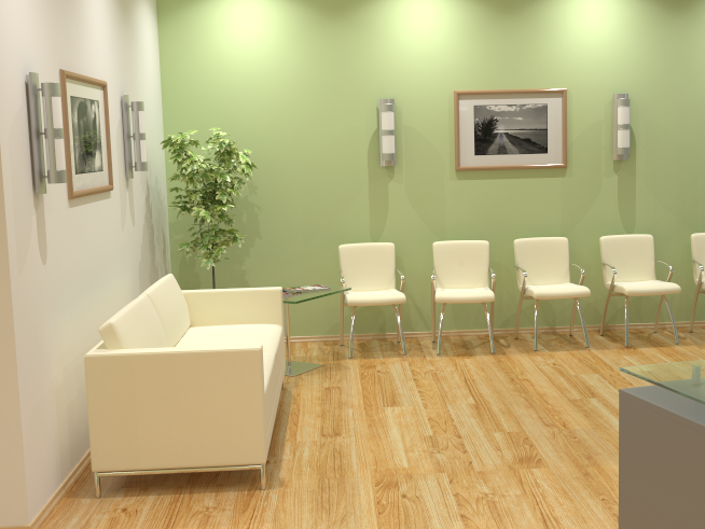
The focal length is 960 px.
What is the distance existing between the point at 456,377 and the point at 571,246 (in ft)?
6.92

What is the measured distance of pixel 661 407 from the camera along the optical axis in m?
2.34

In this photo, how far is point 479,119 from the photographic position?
8.34m

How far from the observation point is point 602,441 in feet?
17.9

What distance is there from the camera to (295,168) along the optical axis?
836cm

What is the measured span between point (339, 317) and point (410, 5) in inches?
110

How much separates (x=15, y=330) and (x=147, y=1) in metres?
4.15

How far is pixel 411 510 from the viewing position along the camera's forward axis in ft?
15.0

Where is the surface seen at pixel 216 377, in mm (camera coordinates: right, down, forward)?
(-680, 566, 4826)

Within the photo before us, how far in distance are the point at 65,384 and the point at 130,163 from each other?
6.95ft

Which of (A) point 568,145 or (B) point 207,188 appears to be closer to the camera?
(B) point 207,188

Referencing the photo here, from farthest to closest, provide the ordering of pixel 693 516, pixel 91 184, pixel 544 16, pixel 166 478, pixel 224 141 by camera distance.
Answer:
pixel 544 16 → pixel 224 141 → pixel 91 184 → pixel 166 478 → pixel 693 516

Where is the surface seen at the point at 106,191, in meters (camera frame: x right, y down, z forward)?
(-1.54, -0.46, 6.07)

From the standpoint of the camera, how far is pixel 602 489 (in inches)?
186

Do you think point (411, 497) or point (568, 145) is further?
point (568, 145)

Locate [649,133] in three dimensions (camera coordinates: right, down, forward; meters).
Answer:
(2.64, -1.17, 8.38)

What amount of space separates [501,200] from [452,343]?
134cm

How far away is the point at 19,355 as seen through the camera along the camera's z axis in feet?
14.5

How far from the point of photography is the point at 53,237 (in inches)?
196

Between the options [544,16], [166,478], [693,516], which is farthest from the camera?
[544,16]

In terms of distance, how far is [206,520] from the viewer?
14.9 ft

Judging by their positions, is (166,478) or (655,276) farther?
(655,276)

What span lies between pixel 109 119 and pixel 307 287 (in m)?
2.09
